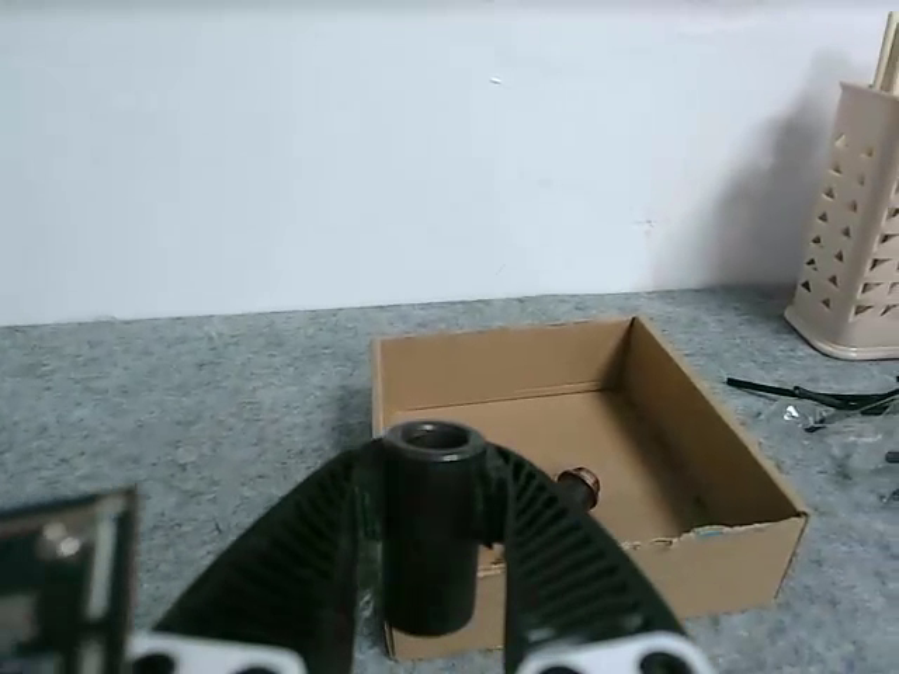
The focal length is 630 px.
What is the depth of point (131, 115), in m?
0.41
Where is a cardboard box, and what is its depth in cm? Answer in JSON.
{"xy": [597, 396], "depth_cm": 37.4}
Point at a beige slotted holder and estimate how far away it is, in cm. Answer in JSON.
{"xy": [844, 309], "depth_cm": 41.6}
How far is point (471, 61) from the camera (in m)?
0.41
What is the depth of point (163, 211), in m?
0.44
